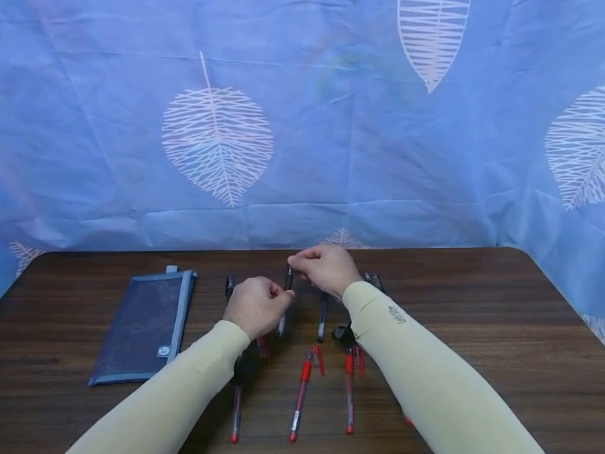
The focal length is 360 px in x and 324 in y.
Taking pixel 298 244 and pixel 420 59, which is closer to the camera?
pixel 420 59

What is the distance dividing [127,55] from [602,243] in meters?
0.74

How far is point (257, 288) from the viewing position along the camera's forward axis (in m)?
0.49

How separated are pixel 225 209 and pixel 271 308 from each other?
0.24 metres

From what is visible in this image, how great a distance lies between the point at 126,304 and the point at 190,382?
28.4 cm

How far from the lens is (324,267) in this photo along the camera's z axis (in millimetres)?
520

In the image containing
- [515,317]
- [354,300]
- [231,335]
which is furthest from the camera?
[515,317]

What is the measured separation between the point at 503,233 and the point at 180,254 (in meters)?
0.67

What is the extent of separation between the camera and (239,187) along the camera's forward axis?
1.984ft

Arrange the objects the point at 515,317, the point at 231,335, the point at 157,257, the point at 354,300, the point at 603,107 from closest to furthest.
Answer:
the point at 231,335 < the point at 354,300 < the point at 603,107 < the point at 515,317 < the point at 157,257

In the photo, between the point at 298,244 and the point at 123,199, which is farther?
the point at 298,244

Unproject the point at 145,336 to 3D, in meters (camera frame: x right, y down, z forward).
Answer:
(-0.243, 0.189, 0.537)

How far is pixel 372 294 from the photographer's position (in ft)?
1.53

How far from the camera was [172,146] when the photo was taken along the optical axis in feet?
1.74

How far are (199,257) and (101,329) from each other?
0.759 feet

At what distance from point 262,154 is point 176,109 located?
0.14m

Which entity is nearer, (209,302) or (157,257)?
(209,302)

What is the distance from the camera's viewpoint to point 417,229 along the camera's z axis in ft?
2.29

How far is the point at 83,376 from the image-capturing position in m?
0.50

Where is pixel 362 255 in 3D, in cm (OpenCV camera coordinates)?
(12.0, 6.3, 72.3)

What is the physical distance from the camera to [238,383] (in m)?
0.49

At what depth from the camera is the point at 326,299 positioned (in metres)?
0.63

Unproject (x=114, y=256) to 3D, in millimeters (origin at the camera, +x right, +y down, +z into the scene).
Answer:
(-389, 68, 718)
